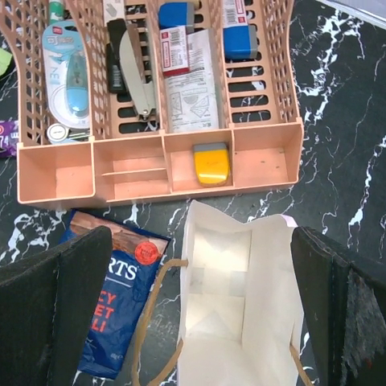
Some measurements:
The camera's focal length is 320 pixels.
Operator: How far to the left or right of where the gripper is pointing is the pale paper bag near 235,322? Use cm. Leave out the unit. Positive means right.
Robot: 3.0
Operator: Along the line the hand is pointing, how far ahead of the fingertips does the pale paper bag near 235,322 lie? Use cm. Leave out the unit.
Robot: 5.2
